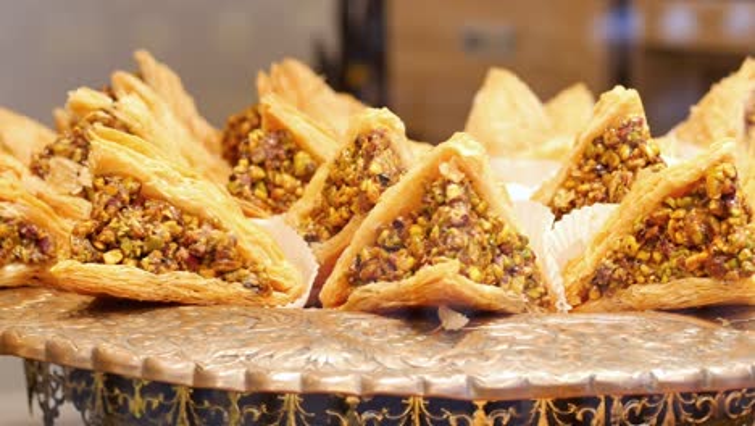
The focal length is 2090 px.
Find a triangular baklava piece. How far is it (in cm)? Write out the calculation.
Location: (168, 236)
Edge pixels: (87, 197), (300, 291)
Span in the image = √((300 − 87)² + (291 − 197)²) = 233 px
True span ≈ 6.0 cm
Depth = focal length × true span ÷ span in the image = 2090 × 6.0 ÷ 233 = 53.8 cm
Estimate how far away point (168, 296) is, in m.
0.532
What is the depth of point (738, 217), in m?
0.519
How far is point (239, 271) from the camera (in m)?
0.543
